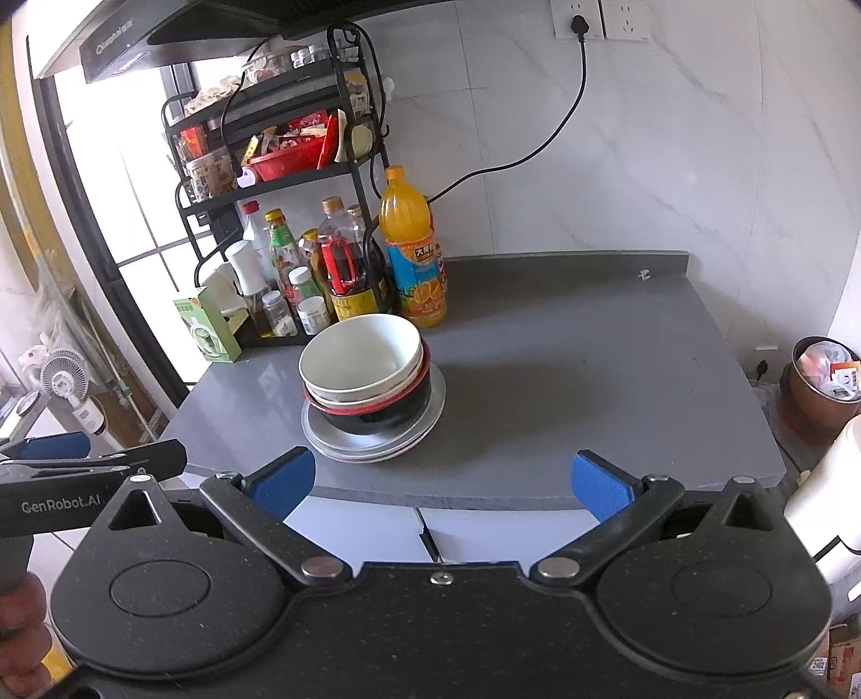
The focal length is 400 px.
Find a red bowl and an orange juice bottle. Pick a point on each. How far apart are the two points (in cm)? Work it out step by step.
Red bowl: at (297, 158), depth ≈ 55.0 cm
Orange juice bottle: at (404, 214), depth ≈ 58.6 cm
Difference across the image ≈ 19.9 cm
Depth difference = 58.6 - 55.0 = 3.6 cm
Distance = sqrt(difference across the image^2 + depth difference^2) = sqrt(19.9^2 + 3.6^2) = 20.2 cm
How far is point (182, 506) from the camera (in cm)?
7.2
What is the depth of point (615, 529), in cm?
6.5
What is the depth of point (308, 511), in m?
0.556
